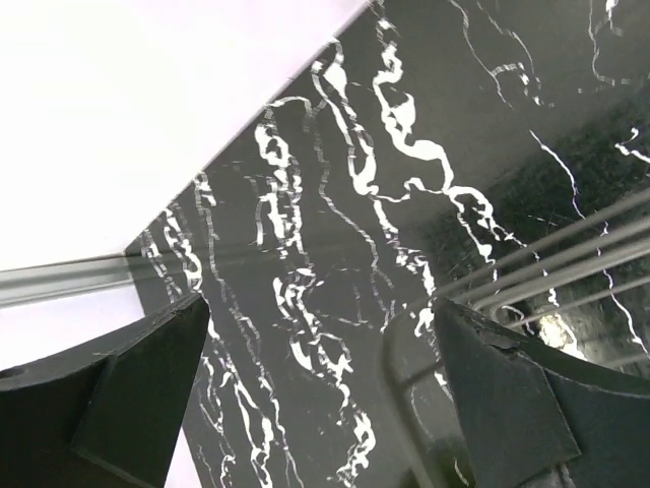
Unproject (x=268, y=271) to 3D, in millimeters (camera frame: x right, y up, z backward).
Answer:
(-49, -20, -334)

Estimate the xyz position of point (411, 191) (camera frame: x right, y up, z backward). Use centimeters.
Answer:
(5.4, 3.5, -25.0)

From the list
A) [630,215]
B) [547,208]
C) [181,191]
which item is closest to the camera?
[630,215]

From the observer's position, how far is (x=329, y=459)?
1.032 ft

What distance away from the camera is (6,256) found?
0.37m

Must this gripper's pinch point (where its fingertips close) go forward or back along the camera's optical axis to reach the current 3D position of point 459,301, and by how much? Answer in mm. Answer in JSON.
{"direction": "forward", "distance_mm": 90}

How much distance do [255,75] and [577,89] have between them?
202 millimetres

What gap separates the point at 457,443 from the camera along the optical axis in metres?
0.25

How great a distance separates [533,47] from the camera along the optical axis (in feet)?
0.66

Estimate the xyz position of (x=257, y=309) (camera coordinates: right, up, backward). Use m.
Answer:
(-0.060, -0.054, -0.347)

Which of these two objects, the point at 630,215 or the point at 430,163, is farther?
the point at 430,163

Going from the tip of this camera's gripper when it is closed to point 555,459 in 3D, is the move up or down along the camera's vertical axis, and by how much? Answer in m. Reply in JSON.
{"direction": "down", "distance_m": 0.019}

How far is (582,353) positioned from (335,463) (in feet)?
0.66

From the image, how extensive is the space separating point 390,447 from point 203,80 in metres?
0.29

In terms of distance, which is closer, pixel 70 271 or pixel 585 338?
pixel 585 338

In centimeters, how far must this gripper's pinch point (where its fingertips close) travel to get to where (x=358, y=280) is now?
13.5

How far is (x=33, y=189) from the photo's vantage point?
29.5cm

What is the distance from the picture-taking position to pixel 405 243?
25.7cm

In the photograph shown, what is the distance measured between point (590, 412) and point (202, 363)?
15.44 inches

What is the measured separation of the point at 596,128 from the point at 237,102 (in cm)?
23.5

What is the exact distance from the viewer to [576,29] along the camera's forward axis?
19.1cm

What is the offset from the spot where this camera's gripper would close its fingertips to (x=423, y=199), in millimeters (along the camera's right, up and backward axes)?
(62, 49, -98)

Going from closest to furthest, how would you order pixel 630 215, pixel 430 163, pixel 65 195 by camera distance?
pixel 630 215
pixel 430 163
pixel 65 195

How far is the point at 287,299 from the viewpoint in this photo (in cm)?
32.4

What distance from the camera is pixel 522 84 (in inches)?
8.15

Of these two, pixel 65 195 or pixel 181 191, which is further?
pixel 181 191

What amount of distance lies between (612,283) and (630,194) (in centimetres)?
4.3
